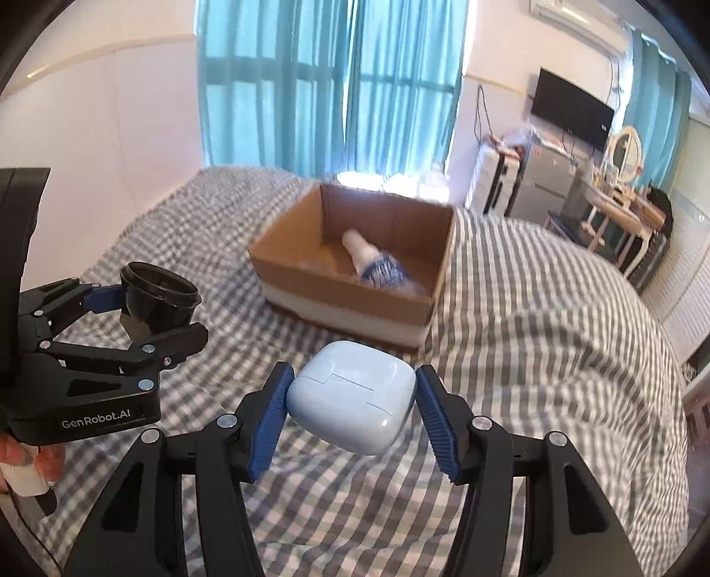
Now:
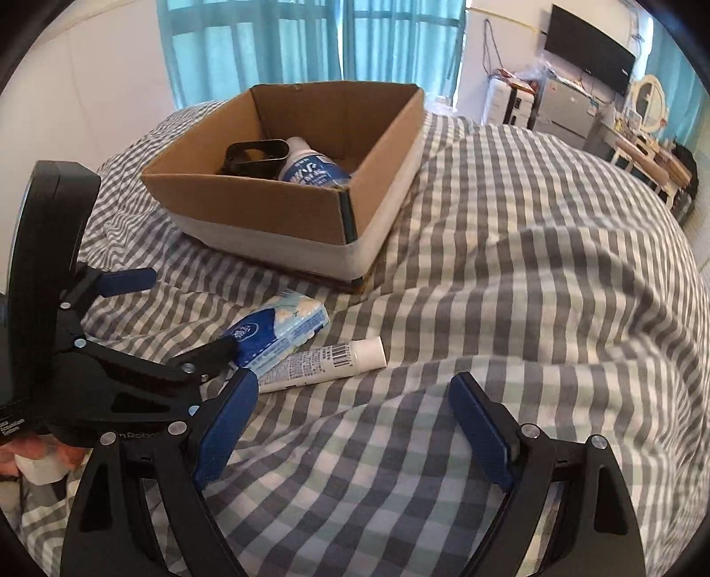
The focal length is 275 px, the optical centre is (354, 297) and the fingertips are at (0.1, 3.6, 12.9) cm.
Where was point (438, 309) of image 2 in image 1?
[471, 363]
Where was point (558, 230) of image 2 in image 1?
[536, 312]
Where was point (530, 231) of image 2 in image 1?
[520, 314]
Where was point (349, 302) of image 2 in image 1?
[411, 359]
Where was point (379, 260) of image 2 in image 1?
[429, 334]
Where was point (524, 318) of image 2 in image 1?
[517, 365]
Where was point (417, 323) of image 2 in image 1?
[459, 372]
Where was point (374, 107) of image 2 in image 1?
[418, 222]
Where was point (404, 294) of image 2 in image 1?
[449, 355]
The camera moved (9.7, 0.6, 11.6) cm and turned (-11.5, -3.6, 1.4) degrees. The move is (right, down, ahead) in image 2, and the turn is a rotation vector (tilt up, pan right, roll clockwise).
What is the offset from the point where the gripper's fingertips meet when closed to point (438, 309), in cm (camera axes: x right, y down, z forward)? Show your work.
Match in image 1: (471, 363)
Lens distortion: too large to triangulate
Estimated depth ~ 16.7 cm
Right of the camera ~ 5.3 cm
Down from the camera ~ 0.7 cm
From the fingertips = (right, down, depth) - fingertips = (5.3, 0.7, 16.7) - (0.1, 3.6, 12.9) = (5.2, -2.9, 3.8) cm
Would the fingertips close on that exact spot? no
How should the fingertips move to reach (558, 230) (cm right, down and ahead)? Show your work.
Match in image 1: (536, 312)
Lens distortion: too large to triangulate
Estimated depth ~ 15.0 cm
Right of the camera ~ 14.4 cm
Down from the camera ~ -4.8 cm
From the fingertips = (right, down, depth) - fingertips = (14.4, -4.8, 15.0) - (0.1, 3.6, 12.9) = (14.3, -8.4, 2.1) cm
Would the fingertips close on that exact spot? no
